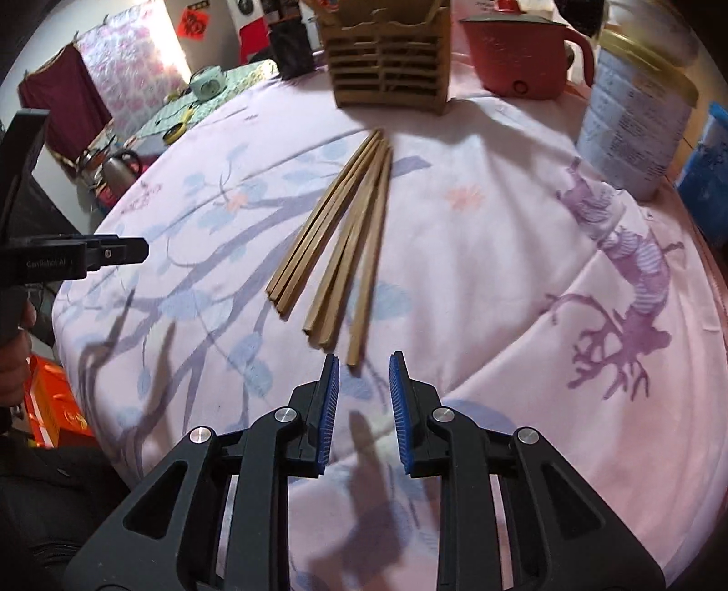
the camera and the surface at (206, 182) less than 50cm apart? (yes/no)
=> Yes.
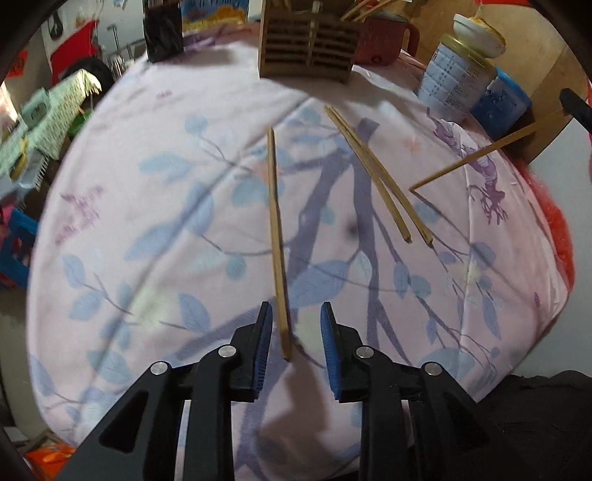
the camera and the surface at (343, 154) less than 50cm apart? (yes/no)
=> Yes.
